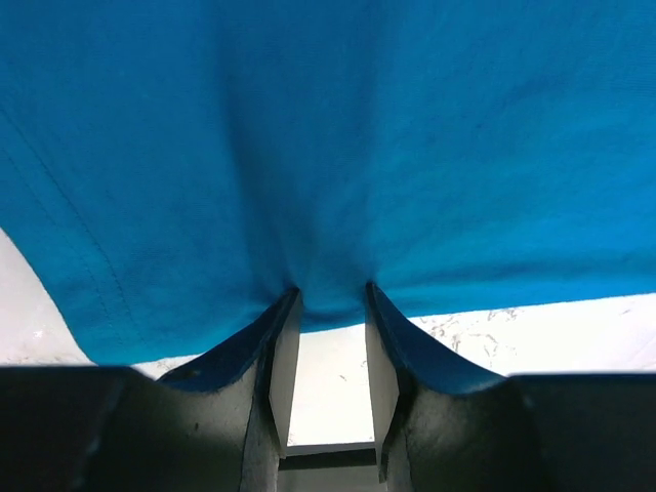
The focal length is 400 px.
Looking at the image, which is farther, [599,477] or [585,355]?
[585,355]

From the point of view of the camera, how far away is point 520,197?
0.400ft

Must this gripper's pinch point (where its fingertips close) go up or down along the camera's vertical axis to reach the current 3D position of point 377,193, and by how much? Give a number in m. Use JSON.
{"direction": "up", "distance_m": 0.034}

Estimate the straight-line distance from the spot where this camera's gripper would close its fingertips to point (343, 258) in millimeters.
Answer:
22

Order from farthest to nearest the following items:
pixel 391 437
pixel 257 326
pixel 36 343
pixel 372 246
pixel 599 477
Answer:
pixel 36 343, pixel 372 246, pixel 257 326, pixel 391 437, pixel 599 477

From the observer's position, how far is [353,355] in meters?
0.181

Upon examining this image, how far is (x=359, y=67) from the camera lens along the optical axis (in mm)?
93

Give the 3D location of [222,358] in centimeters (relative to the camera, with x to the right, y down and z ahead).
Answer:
(-2.3, 2.3, 8.4)

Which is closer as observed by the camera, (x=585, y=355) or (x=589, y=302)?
(x=589, y=302)

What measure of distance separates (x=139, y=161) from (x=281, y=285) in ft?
0.196

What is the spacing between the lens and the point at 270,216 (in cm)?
12.1

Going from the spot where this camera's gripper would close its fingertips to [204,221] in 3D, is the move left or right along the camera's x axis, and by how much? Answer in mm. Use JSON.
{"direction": "left", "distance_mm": 37}

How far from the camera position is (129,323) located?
0.458 ft

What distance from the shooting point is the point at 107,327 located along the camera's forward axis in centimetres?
13.8

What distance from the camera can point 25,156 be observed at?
0.103 m

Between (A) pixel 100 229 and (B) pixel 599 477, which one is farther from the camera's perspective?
(A) pixel 100 229

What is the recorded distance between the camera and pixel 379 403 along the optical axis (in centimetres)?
10.3

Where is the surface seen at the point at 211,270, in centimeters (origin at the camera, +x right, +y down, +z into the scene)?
(-4.0, 0.7, 13.3)

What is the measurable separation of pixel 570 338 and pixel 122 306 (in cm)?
19.0

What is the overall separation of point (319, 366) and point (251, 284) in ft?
0.221

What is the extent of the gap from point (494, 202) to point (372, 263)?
0.043m

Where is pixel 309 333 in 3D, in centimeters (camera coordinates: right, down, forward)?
(-1.0, 3.6, 16.8)

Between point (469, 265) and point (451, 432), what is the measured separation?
9.7 centimetres

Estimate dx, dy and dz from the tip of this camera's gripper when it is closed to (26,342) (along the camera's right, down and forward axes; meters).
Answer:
(-0.121, 0.020, 0.010)

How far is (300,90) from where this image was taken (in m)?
0.097

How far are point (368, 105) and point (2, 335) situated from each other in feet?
0.536

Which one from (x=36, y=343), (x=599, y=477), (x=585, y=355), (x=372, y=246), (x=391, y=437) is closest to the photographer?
(x=599, y=477)
